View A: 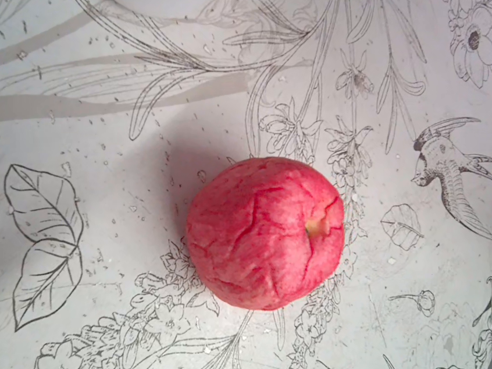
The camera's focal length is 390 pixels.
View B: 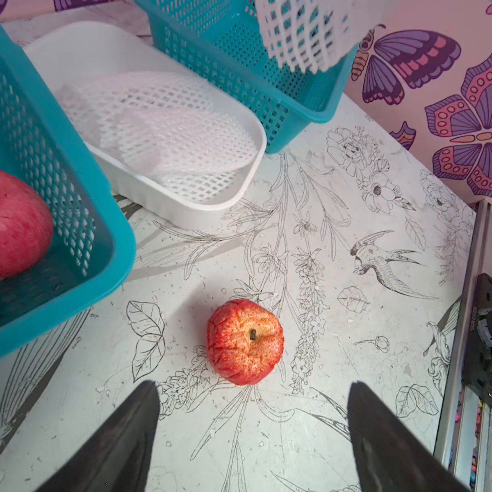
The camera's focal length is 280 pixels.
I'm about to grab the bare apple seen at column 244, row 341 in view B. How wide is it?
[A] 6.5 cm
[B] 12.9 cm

A

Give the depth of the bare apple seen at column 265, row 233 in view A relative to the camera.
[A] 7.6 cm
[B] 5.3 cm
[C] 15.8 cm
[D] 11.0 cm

C

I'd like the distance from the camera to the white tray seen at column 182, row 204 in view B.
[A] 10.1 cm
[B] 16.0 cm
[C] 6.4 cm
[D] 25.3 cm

D

